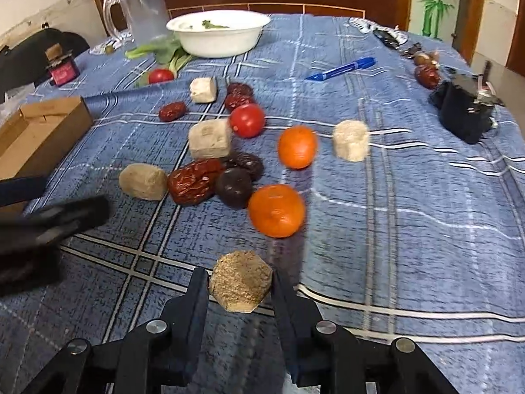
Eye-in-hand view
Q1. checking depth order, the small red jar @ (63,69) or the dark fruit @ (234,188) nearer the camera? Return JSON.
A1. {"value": "dark fruit"}

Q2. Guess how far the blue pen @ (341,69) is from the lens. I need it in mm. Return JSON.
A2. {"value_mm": 283}

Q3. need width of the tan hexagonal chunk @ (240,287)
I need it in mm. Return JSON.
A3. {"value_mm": 29}

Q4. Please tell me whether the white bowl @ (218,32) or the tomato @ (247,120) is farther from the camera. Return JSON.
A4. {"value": "white bowl"}

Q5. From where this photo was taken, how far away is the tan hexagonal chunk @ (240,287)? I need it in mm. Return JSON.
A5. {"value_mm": 113}

